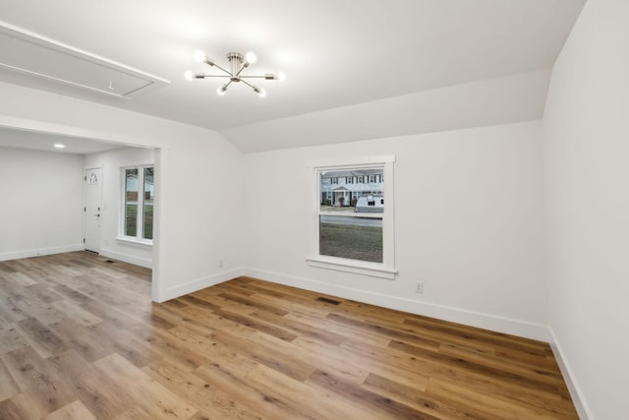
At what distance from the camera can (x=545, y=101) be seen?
2406 millimetres

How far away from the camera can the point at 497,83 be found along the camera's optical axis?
2373 millimetres

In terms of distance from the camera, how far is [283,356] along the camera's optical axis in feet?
7.93

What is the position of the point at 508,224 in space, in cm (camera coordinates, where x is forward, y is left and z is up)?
(277, -203, -15)

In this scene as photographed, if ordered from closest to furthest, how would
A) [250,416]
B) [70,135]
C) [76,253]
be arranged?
[250,416]
[70,135]
[76,253]

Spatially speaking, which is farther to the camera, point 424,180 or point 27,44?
point 424,180

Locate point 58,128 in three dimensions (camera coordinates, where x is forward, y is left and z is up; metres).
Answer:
(2.74, 2.65, 0.84)

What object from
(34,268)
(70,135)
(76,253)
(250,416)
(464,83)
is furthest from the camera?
(76,253)

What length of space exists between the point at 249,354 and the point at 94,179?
22.3ft

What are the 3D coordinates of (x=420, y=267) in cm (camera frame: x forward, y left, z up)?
(325, -130, -70)

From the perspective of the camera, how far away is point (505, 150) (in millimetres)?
2766

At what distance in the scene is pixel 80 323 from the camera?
119 inches

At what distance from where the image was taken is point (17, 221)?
596cm

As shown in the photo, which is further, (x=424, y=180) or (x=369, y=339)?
(x=424, y=180)

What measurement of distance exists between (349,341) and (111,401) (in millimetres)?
1954

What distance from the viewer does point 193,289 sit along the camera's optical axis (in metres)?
3.98

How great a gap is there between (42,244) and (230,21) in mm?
7886

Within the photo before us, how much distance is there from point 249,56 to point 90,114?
243 centimetres

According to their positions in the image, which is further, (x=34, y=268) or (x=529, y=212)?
(x=34, y=268)

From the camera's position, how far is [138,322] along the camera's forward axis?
3.05 metres

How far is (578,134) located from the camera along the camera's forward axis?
1.67 metres

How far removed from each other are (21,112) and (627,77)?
14.3 feet

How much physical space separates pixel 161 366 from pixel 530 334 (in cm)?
350
